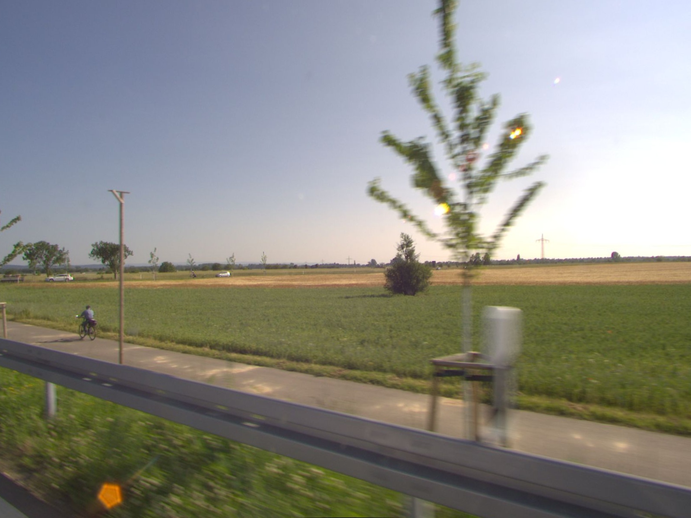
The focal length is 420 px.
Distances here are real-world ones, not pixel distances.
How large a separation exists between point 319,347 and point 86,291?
44116 mm

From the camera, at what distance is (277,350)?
55.1 feet

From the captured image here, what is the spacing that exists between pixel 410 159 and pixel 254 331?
709 inches

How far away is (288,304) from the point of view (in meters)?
35.1

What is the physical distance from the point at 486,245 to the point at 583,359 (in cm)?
1147

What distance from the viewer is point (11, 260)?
12.9 metres

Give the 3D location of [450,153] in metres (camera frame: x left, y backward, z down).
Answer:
(-1.15, -4.65, -1.11)

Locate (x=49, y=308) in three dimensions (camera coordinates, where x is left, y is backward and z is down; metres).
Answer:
(22.80, -32.66, 3.65)

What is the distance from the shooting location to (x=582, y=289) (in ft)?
157

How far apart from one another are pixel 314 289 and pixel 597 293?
31.3 metres

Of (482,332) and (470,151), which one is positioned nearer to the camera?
(470,151)

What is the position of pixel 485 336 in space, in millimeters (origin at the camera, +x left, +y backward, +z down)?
(-6199, -18641, 3298)

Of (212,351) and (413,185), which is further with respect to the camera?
(212,351)

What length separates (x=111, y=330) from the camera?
23.6m

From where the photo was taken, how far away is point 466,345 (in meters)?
16.3

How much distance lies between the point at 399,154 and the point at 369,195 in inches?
23.9

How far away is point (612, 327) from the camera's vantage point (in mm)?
18936

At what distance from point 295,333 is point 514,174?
56.4 feet

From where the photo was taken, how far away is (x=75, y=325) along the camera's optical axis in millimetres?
25618

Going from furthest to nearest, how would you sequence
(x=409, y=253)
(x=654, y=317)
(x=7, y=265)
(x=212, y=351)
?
1. (x=409, y=253)
2. (x=654, y=317)
3. (x=212, y=351)
4. (x=7, y=265)

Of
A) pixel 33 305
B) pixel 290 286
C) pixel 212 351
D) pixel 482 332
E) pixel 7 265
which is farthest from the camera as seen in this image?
pixel 290 286

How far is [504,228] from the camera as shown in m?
4.61

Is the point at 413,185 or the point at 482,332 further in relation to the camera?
the point at 482,332
